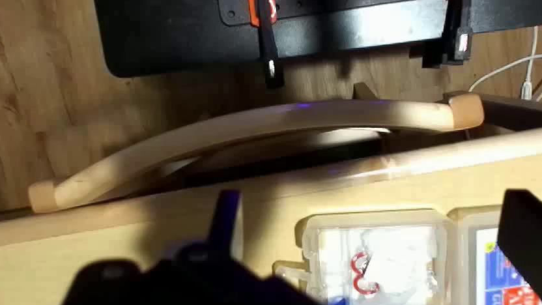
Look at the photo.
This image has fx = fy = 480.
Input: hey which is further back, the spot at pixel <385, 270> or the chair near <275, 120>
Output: spot at pixel <385, 270>
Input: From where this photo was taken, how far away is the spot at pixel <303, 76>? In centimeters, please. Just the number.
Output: 131.9
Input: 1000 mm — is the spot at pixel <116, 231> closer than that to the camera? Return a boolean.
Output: true
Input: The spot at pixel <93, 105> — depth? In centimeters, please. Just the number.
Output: 134.6
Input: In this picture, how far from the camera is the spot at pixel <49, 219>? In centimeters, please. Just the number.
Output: 60.2
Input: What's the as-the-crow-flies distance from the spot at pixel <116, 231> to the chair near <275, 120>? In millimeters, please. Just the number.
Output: 277
